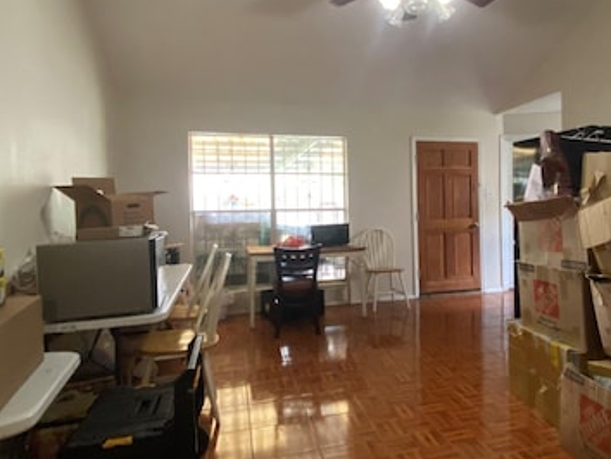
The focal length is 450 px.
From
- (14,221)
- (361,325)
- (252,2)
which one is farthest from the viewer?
(361,325)

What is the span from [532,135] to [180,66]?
4453 millimetres

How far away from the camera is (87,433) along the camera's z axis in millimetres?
1810

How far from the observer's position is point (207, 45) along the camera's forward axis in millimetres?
4219

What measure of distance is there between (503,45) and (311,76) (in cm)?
198

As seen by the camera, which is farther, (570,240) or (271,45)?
(271,45)

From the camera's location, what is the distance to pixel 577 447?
1.94 m

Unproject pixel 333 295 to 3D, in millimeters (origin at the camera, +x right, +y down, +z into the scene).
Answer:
(386, 779, 5408)

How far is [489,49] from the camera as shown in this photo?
4.31m

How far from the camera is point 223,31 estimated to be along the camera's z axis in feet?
13.3

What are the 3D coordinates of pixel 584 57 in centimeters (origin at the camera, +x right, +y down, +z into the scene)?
(257, -158, 376)

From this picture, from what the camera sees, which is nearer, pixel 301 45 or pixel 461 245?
pixel 301 45

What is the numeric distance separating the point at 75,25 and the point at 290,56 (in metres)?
1.80

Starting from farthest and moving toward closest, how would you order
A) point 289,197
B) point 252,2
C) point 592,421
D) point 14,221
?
1. point 289,197
2. point 252,2
3. point 14,221
4. point 592,421

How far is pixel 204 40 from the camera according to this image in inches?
163

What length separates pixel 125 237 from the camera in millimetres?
2288

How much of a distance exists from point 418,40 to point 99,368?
3.78 m

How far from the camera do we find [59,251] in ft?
6.62

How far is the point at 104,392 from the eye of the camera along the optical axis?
218 cm

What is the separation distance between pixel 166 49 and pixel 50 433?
3311 mm

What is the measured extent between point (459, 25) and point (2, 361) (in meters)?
4.14

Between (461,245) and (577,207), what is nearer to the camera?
(577,207)

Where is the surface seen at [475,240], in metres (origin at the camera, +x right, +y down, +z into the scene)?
(2.27, 0.14, 5.69)
